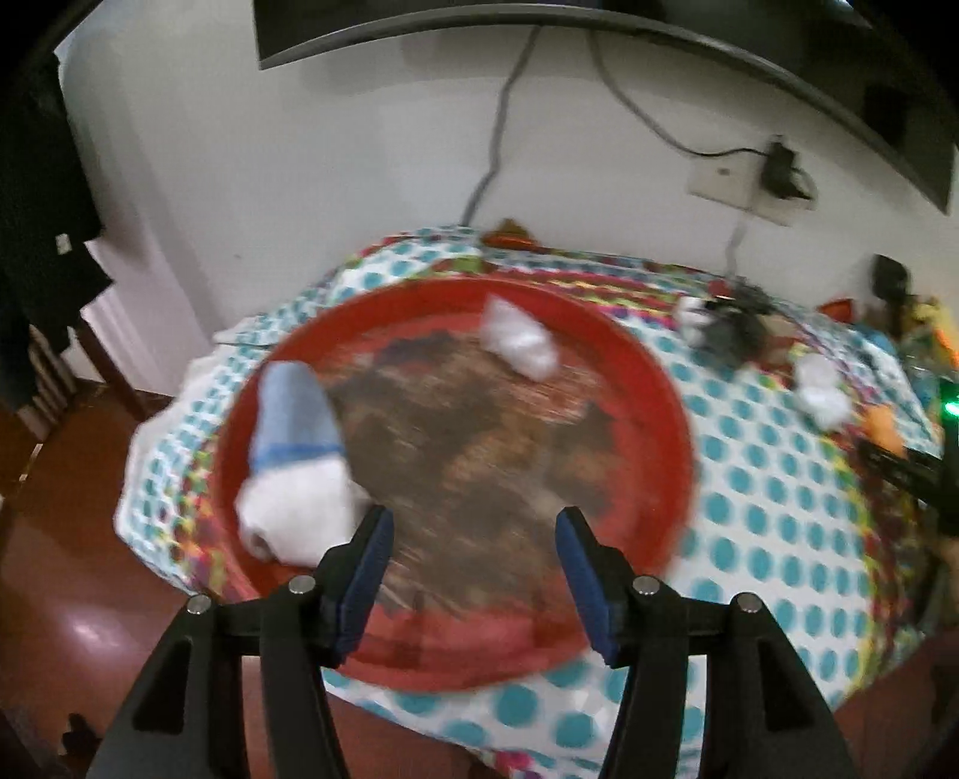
**Question:** Keeping the white bag seen at (519,336) where it is, which way must the rolled sock seen at (294,444) be moved to reach it, right or left?
1: right 2: left
**Answer:** 1

**Question:** Is the white bag seen at (519,336) too wide for the fingers, given they open to 64 millimeters?
1: Yes 2: No
**Answer:** 2

**Question:** The camera is staying still. Which way should the red tray seen at (648,384) move so it's centred from side to side in the photo?
1: left 2: right
**Answer:** 1

